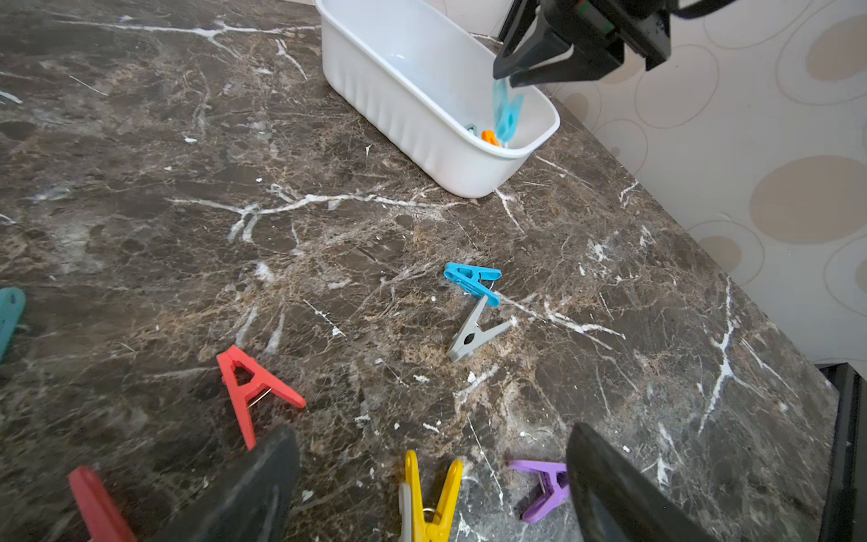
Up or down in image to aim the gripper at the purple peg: down
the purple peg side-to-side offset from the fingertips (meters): 0.073 right
